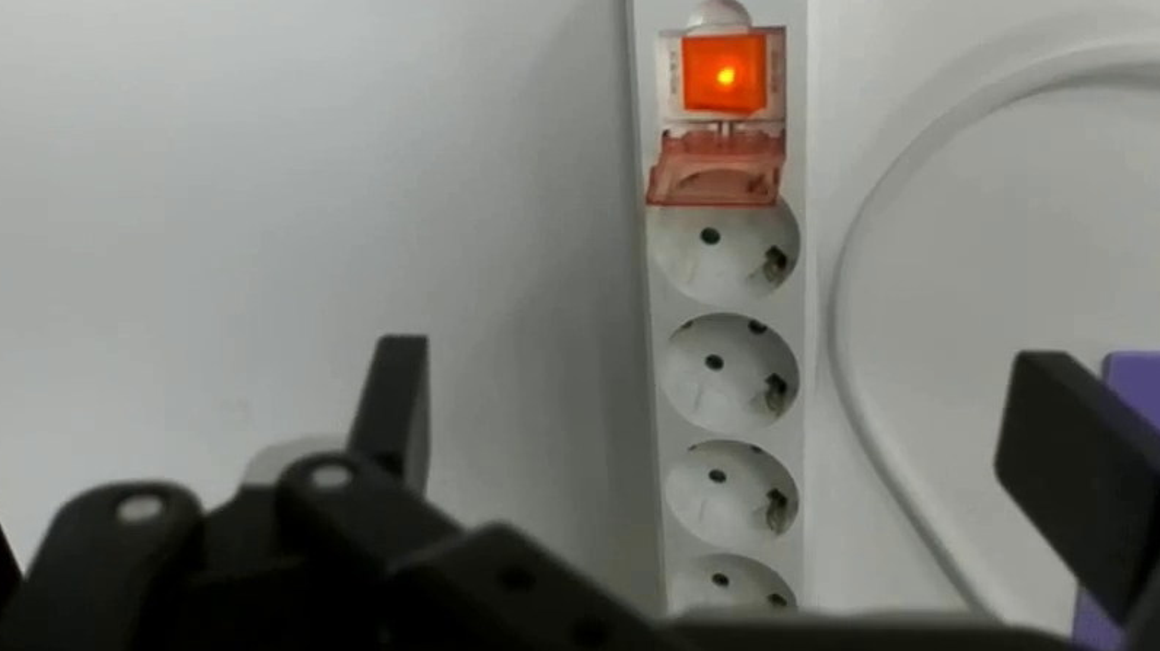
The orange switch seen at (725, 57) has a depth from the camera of 0.292 m.
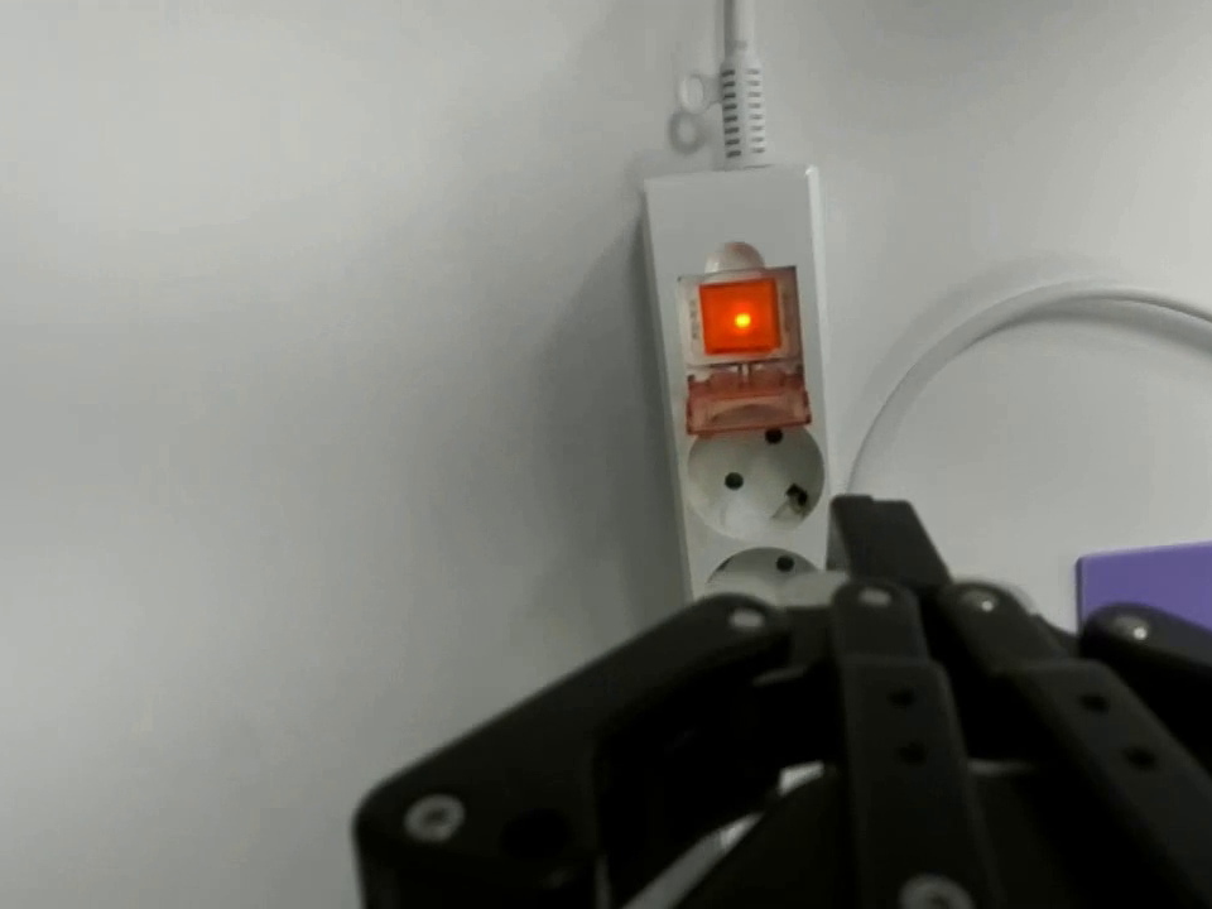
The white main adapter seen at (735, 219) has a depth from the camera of 0.266 m.
